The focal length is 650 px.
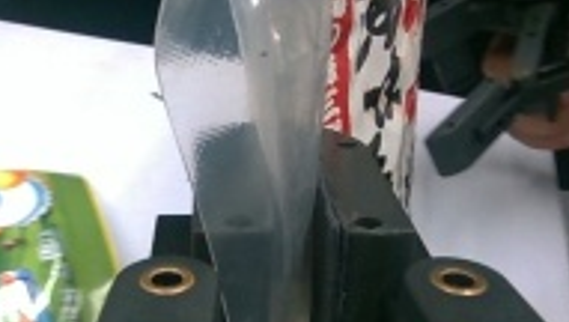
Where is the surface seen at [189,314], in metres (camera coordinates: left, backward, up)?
(0.011, -0.071, -0.017)

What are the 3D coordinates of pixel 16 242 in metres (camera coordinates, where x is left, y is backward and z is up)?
(0.120, -0.279, -0.036)

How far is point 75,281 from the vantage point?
0.871 feet

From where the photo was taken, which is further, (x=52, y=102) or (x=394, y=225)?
(x=52, y=102)

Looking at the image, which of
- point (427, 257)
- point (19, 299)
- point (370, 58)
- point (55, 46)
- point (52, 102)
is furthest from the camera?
point (55, 46)

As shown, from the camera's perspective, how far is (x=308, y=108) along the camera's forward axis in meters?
0.092

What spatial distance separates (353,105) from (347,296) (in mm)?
64

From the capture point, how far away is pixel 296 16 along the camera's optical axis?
0.290 ft

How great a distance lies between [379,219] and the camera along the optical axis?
0.086 meters

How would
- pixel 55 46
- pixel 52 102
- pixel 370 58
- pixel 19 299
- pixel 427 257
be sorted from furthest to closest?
pixel 55 46 → pixel 52 102 → pixel 19 299 → pixel 370 58 → pixel 427 257

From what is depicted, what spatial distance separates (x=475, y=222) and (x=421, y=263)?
11.87 inches

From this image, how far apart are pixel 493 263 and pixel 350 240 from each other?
11.09 inches

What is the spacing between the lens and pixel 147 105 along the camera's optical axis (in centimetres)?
44.1

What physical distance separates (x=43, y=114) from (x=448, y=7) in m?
0.259

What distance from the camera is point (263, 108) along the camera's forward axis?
0.087 metres

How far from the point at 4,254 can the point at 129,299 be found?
0.227m

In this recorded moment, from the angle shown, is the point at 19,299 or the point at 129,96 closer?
the point at 19,299

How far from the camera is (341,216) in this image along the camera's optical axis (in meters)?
0.086

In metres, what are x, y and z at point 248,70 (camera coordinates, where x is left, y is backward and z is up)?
(0.005, -0.086, 0.012)

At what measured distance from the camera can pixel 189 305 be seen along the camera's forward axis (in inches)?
2.85

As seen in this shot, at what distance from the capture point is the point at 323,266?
8.8 cm

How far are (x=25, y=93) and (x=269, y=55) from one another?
395 mm

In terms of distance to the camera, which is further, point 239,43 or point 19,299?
point 19,299
